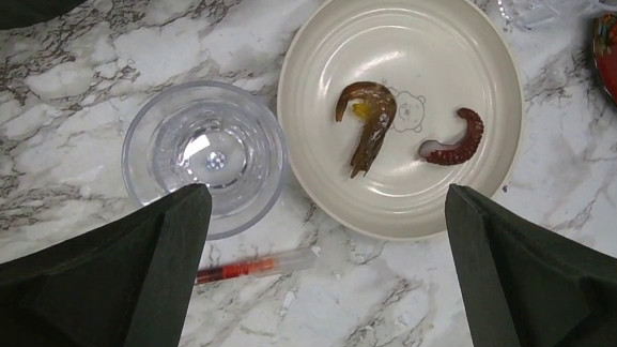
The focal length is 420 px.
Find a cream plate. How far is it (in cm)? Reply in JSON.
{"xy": [407, 34], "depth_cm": 33.6}
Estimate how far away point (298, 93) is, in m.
0.31
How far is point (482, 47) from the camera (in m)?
0.34
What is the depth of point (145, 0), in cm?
29.6
